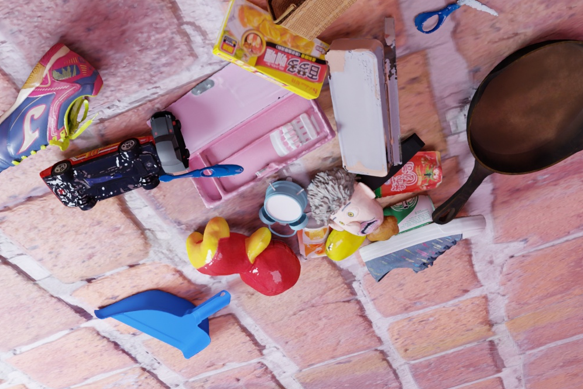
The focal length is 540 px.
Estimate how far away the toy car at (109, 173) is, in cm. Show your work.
Opposite edges: (49, 188), (157, 153)
Physical span ≈ 17.4 cm
Span in pixels = √((157 - 49)² + (188 - 153)²) = 114 px
Depth = focal length × physical span / span in pixels = 540 × 17.4 / 114 = 82.4 cm
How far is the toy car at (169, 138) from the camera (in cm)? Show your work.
Opposite edges: (160, 111), (178, 172)
Physical span ≈ 9.2 cm
Span in pixels = √((178 - 160)² + (172 - 111)²) = 64 px
Depth = focal length × physical span / span in pixels = 540 × 9.2 / 64 = 77.6 cm
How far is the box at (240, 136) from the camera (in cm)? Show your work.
Opposite edges: (193, 183), (321, 108)
Physical span ≈ 22.1 cm
Span in pixels = √((321 - 193)² + (183 - 108)²) = 148 px
Depth = focal length × physical span / span in pixels = 540 × 22.1 / 148 = 80.6 cm
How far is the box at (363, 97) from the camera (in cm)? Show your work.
Opposite edges: (359, 38), (367, 175)
Physical span ≈ 19.4 cm
Span in pixels = √((367 - 359)² + (175 - 38)²) = 137 px
Depth = focal length × physical span / span in pixels = 540 × 19.4 / 137 = 76.5 cm
